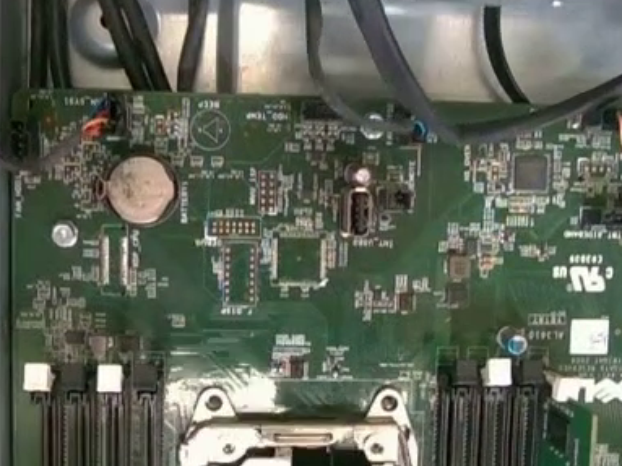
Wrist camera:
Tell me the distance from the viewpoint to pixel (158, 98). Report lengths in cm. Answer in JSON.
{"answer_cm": 19.9}
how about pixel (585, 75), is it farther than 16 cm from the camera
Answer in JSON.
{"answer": true}
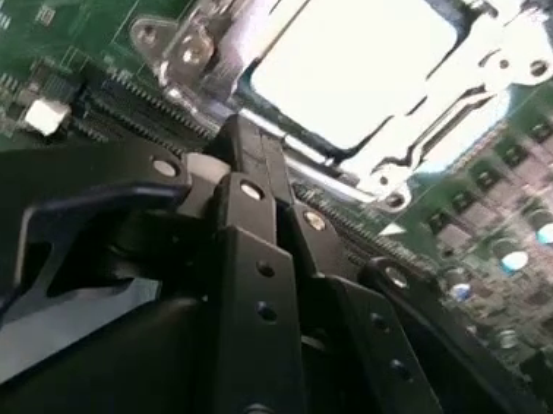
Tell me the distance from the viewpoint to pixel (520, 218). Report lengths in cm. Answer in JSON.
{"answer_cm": 20.5}
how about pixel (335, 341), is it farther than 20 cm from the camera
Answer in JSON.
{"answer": false}
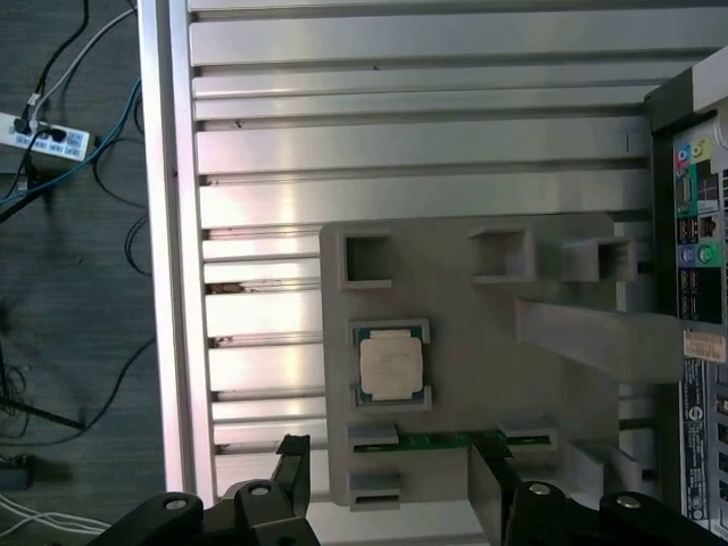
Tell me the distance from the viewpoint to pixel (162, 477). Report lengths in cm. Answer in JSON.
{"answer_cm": 115.4}
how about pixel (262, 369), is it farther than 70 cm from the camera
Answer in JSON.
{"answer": false}
